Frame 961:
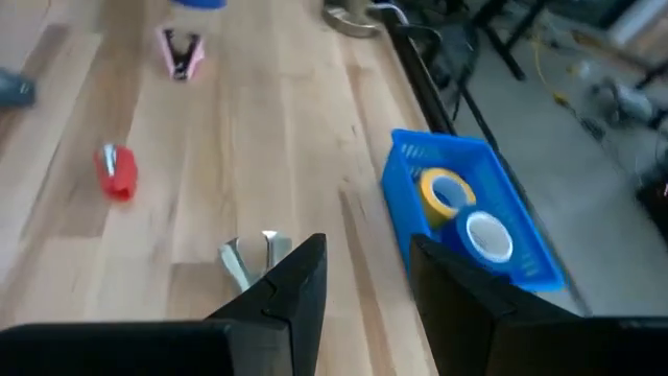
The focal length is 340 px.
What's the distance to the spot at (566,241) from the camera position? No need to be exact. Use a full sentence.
The spot at (566,241) has a depth from the camera of 179 centimeters.
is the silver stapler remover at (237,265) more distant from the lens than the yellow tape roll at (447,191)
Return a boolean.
False
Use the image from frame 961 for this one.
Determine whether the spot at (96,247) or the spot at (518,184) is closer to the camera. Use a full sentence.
Looking at the spot at (96,247) and the spot at (518,184), the camera sits closer to the spot at (96,247).
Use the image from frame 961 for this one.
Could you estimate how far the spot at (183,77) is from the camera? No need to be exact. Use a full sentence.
The spot at (183,77) is at a depth of 33 centimeters.
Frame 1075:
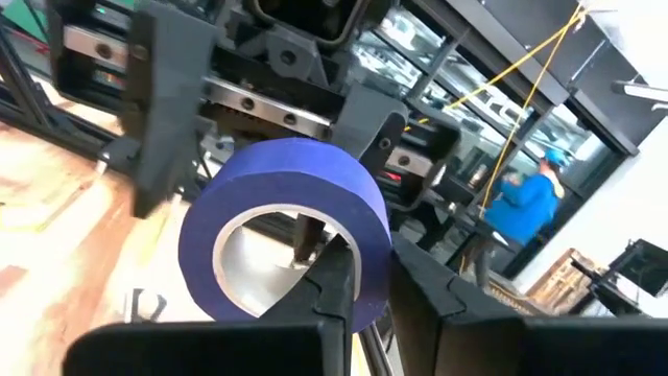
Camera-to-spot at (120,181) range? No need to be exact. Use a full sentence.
The spot at (120,181) is at a depth of 47 centimeters.
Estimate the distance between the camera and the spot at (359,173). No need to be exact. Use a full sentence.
The camera sees the spot at (359,173) at a depth of 10 centimeters.
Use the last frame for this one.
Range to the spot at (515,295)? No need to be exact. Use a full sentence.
Measured from the camera, the spot at (515,295) is 446 centimeters away.
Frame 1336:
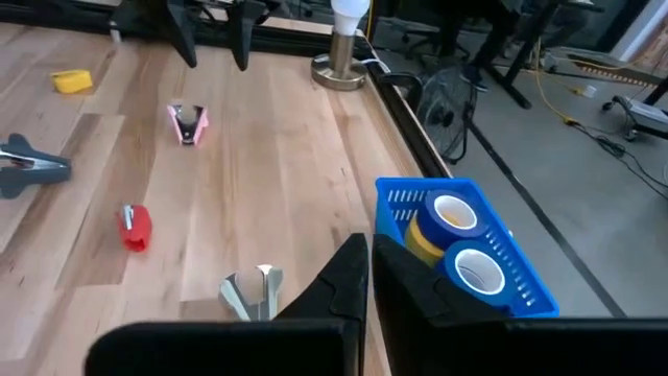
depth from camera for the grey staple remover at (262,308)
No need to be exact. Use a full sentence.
The estimated depth of the grey staple remover at (262,308) from the camera is 25 centimeters.
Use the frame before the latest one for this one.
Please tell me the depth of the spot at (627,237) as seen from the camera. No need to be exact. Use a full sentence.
Along the camera's viewing axis, the spot at (627,237) is 387 centimeters out.
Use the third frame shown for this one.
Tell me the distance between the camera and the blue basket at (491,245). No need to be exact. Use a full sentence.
The range from the camera to the blue basket at (491,245) is 32 centimeters.
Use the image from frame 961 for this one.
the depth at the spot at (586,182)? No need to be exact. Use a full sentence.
The camera is separated from the spot at (586,182) by 220 centimeters.
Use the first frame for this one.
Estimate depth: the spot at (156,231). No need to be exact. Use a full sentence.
The z-distance from the camera to the spot at (156,231) is 24 centimeters.
